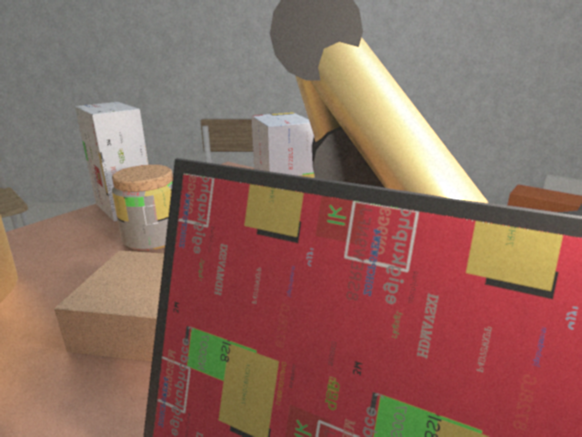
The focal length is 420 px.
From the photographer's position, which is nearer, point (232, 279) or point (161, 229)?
point (232, 279)

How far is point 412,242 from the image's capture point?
0.203 m

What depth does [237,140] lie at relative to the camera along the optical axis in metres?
2.004

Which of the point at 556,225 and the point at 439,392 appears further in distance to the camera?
the point at 439,392

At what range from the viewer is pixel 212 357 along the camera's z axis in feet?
0.843

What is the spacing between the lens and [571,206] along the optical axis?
143.1 cm

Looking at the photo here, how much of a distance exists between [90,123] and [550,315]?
0.632m

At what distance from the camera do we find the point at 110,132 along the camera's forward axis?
0.625m

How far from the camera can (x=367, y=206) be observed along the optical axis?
0.212 m

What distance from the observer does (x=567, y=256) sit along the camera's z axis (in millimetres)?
176

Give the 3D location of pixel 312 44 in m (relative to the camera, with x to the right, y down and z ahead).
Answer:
(0.016, -0.133, 0.321)

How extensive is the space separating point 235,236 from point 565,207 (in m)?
1.547

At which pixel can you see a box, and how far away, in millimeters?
(110, 146), 631 millimeters

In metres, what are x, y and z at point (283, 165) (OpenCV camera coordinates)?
(-0.011, -0.073, 0.571)

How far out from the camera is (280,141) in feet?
1.828

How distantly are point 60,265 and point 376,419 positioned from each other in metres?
0.481

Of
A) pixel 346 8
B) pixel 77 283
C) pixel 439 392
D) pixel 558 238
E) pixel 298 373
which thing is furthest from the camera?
pixel 77 283

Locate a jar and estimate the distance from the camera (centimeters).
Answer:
[143,205], 54.8 centimeters

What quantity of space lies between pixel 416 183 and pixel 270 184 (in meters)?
0.121
